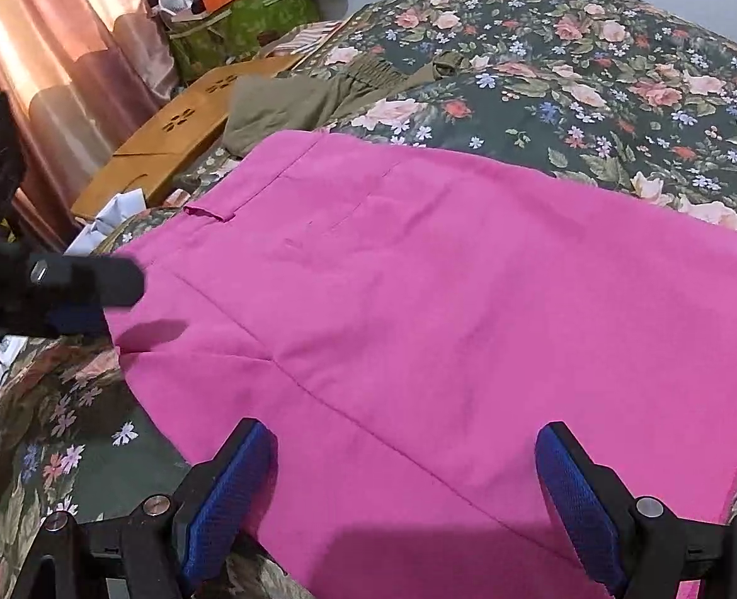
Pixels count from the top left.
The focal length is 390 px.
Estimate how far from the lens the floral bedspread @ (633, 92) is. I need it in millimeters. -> 301
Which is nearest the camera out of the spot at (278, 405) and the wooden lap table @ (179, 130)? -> spot at (278, 405)
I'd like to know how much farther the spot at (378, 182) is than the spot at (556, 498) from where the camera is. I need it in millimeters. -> 131
